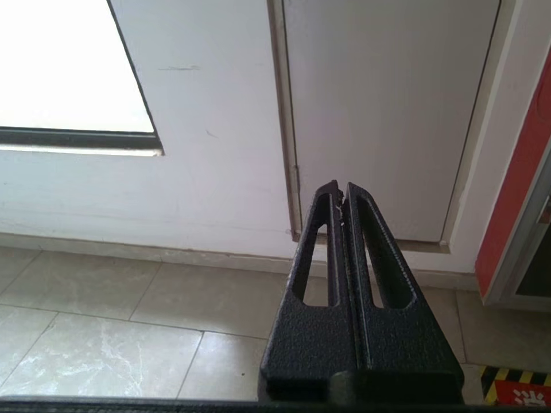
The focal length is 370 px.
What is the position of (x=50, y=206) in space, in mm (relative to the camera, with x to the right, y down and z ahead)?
(-892, -1, 1567)

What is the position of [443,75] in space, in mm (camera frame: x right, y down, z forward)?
(434, -340, 935)

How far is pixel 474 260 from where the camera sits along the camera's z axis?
4.110 feet

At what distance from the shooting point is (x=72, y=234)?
1660 millimetres

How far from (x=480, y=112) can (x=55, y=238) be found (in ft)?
5.619

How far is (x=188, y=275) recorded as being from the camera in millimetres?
1544

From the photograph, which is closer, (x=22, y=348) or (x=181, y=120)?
(x=181, y=120)

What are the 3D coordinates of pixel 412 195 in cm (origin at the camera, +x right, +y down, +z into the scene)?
(44.8, -3.7, 118.4)

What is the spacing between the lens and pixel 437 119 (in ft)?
3.309

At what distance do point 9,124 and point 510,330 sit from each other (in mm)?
1901

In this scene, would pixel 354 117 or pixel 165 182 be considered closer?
pixel 354 117

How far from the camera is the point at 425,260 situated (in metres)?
1.303

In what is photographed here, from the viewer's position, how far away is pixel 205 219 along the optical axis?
141.6cm

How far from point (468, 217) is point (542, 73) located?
468 millimetres

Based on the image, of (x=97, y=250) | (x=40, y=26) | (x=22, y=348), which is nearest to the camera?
(x=40, y=26)

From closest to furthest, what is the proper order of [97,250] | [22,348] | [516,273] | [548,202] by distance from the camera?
[548,202] → [516,273] → [22,348] → [97,250]

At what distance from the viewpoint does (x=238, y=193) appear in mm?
1297

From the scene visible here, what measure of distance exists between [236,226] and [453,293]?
0.842 m

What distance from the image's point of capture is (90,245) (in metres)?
1.660

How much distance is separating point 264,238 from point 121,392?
67.3 cm

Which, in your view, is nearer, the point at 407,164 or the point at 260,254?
the point at 407,164

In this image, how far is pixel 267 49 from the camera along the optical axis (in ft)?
3.184

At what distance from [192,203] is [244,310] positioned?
43.4cm
